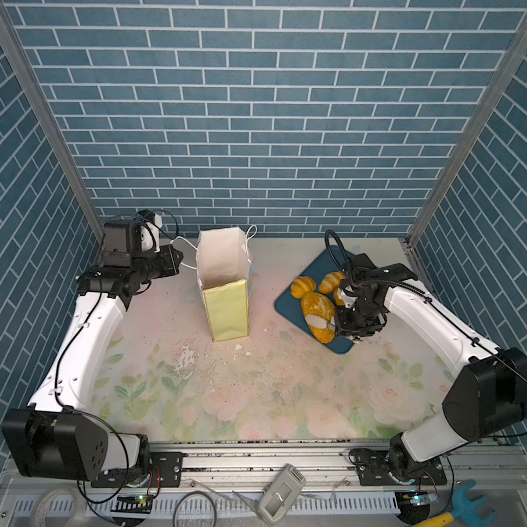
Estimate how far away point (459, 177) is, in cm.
102.8
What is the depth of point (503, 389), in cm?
47.4
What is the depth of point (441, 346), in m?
0.507
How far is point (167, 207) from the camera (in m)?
1.175
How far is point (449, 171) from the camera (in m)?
1.030
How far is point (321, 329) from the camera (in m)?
0.920
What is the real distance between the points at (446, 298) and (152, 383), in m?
0.969
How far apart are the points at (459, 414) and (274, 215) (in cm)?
87.1
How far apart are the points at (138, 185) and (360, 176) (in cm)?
75.3
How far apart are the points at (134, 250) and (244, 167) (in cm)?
57.8
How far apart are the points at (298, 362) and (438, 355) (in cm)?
46.7
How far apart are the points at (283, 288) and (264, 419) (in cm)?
42.7
